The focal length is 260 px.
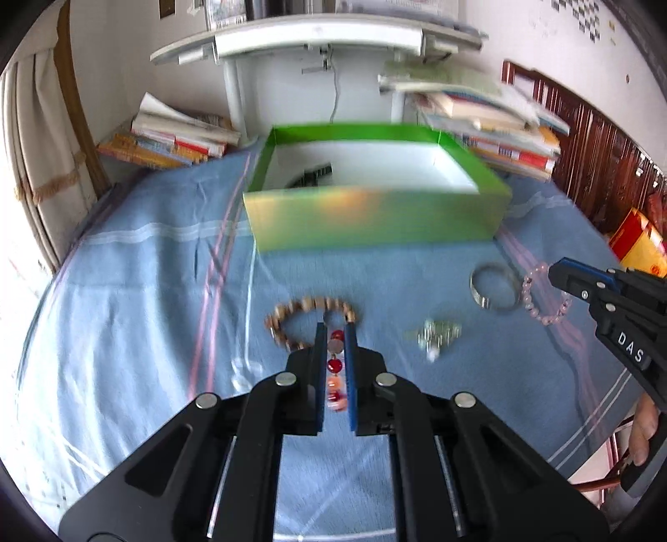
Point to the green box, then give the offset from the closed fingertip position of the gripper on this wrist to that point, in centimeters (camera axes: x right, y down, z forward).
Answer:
[375,221], offset (4.0, -7.5, 10.7)

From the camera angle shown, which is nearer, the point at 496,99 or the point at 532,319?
the point at 532,319

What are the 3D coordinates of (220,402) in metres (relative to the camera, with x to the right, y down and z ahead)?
(-0.033, 0.040, 0.062)

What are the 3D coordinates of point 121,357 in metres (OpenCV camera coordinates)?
(-0.206, 0.091, 0.174)

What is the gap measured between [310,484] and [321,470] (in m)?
0.013

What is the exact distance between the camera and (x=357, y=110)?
52.8 cm

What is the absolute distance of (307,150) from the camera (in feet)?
1.210

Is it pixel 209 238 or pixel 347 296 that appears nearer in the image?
pixel 347 296

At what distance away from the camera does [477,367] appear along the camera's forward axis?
17.4cm

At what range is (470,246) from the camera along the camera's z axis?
267 millimetres

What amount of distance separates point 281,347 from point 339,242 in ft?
0.385

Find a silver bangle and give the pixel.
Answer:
(494, 288)

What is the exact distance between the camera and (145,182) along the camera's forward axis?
397 millimetres

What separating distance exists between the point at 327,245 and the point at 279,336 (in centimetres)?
10.5

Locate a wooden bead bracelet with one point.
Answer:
(309,307)

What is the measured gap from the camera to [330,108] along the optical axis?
20.36 inches

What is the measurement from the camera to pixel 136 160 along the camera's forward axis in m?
0.378

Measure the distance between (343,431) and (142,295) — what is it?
24.3 centimetres

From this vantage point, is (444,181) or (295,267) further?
(444,181)

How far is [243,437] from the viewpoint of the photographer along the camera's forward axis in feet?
0.160
